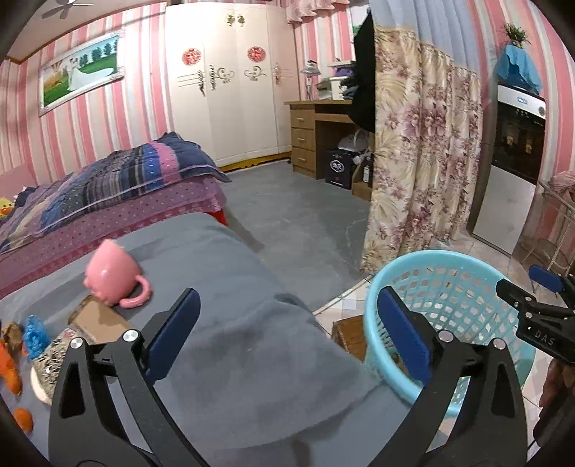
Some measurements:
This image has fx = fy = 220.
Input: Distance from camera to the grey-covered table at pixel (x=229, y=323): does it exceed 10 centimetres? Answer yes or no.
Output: Yes
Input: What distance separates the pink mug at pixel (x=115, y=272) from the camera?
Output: Somewhere near 21.9 centimetres.
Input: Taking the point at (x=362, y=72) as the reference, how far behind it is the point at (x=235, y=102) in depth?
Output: by 114.1 centimetres
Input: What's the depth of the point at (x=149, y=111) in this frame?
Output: Looks like 210.9 centimetres.
